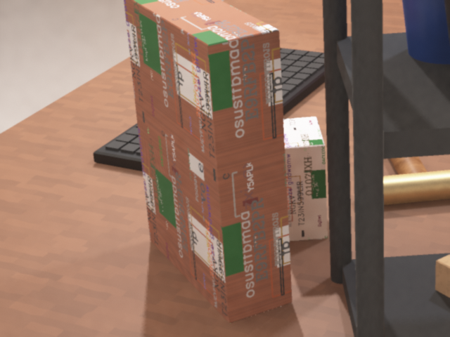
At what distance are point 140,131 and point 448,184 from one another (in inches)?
11.27

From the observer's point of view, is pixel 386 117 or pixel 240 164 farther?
pixel 240 164

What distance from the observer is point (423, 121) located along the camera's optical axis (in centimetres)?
64.2

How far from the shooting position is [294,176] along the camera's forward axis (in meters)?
0.92

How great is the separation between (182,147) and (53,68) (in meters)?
2.53

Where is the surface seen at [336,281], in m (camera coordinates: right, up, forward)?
(0.090, -0.091, 0.875)

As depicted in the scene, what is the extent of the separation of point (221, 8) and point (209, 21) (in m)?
0.03

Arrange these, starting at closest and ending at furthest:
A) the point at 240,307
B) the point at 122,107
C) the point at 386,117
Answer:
the point at 386,117
the point at 240,307
the point at 122,107

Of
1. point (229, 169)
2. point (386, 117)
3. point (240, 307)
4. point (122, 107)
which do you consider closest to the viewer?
point (386, 117)

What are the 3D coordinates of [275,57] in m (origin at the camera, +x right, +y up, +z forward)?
(0.036, 0.079, 0.765)

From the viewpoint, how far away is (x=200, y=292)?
874 millimetres

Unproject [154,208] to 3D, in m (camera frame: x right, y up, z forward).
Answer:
(-0.061, -0.035, 0.929)

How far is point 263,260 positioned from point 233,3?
85.2cm

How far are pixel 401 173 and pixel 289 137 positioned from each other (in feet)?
0.48

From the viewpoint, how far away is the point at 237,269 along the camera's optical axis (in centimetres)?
81.7

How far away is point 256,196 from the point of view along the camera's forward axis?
0.80 meters

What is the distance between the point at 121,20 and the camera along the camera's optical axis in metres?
3.70

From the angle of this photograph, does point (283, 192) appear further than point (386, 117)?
Yes

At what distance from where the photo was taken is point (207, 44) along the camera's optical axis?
739mm

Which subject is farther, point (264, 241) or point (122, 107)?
point (122, 107)

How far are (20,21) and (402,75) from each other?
3.20 meters

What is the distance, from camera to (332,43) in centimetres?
78.9

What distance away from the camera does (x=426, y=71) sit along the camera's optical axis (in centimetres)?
71.7
